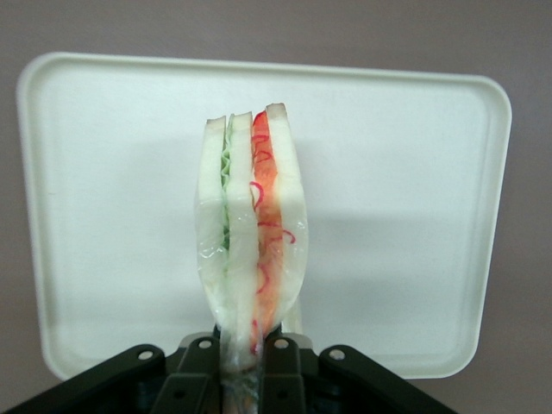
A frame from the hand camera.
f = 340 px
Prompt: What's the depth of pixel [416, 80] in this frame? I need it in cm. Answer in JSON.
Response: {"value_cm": 26.8}

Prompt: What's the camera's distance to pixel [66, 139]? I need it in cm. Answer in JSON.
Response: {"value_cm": 25.6}

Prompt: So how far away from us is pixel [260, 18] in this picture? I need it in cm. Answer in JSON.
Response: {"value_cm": 25.2}

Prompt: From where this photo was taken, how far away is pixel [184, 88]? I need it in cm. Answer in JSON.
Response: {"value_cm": 25.6}

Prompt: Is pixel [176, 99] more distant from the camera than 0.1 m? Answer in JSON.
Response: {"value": true}

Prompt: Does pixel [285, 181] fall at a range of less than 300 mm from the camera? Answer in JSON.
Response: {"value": true}

